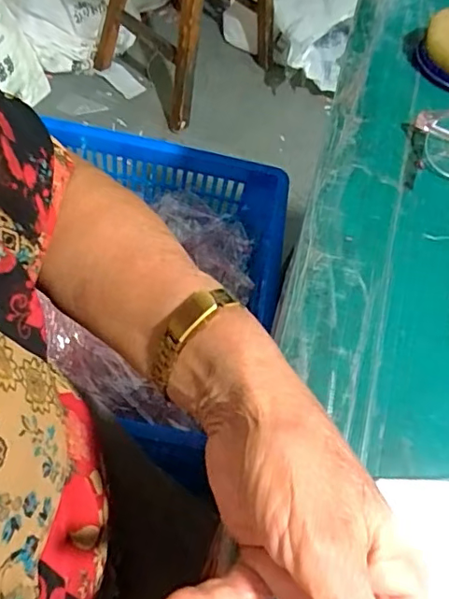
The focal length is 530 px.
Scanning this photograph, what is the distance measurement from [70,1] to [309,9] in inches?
23.68

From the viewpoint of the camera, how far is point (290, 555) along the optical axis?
0.18m

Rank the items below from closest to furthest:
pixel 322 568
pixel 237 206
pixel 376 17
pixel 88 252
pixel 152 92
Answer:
pixel 322 568, pixel 88 252, pixel 376 17, pixel 237 206, pixel 152 92

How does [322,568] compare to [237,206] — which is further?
[237,206]

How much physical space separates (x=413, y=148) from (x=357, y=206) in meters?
0.07

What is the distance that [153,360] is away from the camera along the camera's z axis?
10.43 inches

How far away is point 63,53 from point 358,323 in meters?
1.29

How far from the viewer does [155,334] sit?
0.863ft

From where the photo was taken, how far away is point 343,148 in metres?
0.36

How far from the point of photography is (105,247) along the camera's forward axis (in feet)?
0.96

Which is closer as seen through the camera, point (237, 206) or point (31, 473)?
point (31, 473)

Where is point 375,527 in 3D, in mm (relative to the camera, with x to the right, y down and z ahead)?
(51, 78, 195)

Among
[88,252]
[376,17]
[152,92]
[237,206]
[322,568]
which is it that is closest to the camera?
[322,568]

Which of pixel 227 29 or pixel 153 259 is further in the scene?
pixel 227 29

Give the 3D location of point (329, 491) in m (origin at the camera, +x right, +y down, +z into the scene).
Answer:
(0.035, 0.064, 0.189)

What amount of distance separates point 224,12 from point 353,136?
4.156 ft

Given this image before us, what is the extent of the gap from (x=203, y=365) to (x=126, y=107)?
1236 mm

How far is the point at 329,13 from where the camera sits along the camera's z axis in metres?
1.26

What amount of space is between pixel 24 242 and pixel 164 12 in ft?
4.71

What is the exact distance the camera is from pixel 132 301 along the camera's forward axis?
276 mm

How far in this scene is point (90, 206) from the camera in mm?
312

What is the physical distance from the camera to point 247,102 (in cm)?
145.0

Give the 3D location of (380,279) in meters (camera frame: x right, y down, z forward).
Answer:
(0.091, -0.013, 0.322)
